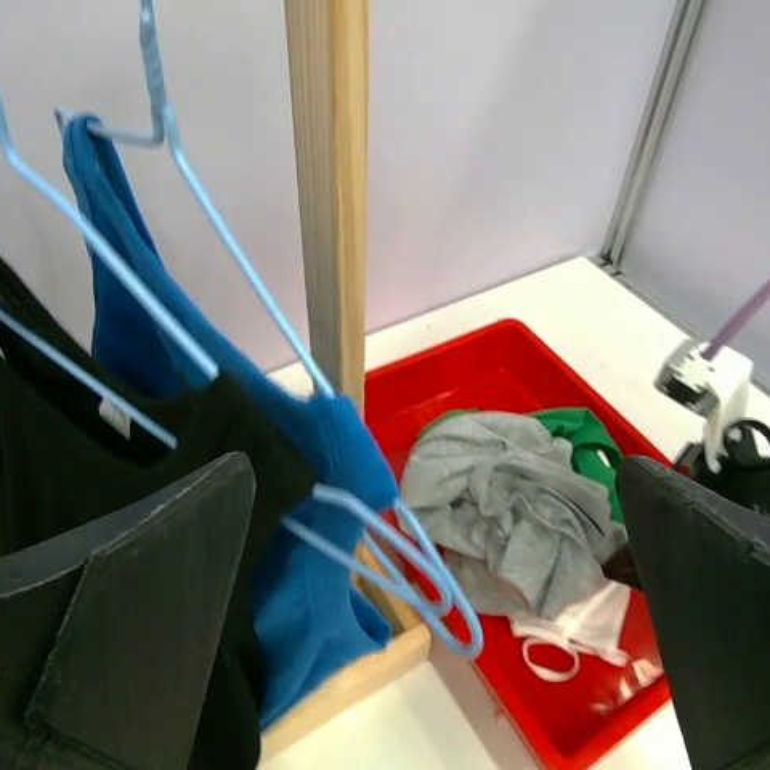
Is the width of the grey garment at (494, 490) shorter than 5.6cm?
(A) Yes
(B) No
B
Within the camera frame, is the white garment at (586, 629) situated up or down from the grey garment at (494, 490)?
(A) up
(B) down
B
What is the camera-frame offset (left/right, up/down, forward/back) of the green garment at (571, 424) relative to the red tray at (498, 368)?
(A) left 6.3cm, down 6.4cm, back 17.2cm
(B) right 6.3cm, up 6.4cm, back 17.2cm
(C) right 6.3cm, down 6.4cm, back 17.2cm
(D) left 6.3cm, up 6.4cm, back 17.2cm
C
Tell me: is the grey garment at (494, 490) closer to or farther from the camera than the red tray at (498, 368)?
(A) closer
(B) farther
A
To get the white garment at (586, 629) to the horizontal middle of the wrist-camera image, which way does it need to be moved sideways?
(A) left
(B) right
A
